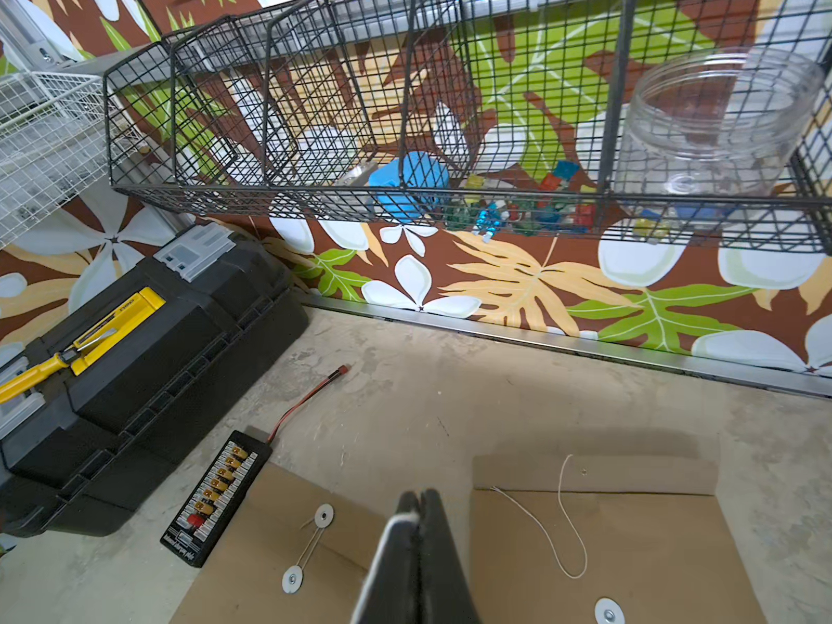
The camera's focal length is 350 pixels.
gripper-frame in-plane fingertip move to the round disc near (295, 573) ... Left: 13.8 centimeters; down: 33.3 centimeters.
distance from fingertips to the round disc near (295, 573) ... 39.6 centimeters.
